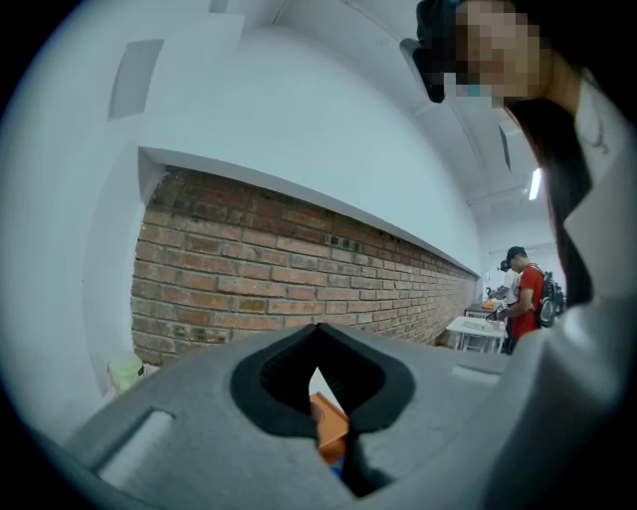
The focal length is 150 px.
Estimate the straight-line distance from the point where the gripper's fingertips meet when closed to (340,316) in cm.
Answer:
60.0

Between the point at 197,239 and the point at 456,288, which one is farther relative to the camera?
the point at 456,288

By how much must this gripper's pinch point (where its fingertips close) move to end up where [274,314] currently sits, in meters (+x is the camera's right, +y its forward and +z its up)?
(-0.171, 0.405, -0.169)

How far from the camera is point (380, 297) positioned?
795 millimetres

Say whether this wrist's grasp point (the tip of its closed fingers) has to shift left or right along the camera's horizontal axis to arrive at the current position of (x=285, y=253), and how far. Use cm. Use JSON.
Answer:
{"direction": "left", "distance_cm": 13.5}

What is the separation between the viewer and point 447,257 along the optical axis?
46.16 inches

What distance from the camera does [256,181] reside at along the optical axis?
1.447 feet

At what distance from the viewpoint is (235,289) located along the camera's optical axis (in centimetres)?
46.0

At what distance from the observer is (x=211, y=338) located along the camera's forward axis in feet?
1.31

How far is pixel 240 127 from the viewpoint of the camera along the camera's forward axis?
35.6 centimetres

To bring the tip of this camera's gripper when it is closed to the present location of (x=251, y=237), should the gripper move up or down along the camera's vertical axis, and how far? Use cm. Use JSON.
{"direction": "up", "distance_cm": 10.9}

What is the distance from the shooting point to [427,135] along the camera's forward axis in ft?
4.45

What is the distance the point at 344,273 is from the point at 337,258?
0.08 meters

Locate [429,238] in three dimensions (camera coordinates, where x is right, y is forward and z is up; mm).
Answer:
(751, 883, 101)

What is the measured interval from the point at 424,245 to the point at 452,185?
1.60m

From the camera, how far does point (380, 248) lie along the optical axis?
0.83m

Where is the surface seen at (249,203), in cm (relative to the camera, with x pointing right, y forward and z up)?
(-25.2, 50.4, 18.1)

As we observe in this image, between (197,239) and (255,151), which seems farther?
(197,239)

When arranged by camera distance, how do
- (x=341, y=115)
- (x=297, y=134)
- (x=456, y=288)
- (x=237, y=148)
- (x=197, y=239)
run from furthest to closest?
(x=456, y=288) > (x=341, y=115) > (x=297, y=134) > (x=197, y=239) > (x=237, y=148)

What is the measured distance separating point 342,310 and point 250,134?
766mm

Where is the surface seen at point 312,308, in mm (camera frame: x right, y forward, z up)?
(-27, 590, -224)

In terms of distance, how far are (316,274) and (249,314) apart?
29.6 centimetres

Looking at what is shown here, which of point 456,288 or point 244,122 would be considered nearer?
point 244,122

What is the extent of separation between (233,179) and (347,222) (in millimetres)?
530

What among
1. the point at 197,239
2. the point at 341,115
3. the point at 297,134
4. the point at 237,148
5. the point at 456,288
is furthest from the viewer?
the point at 456,288

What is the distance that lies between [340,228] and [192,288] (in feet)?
2.08

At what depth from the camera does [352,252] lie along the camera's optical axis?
2.359 ft
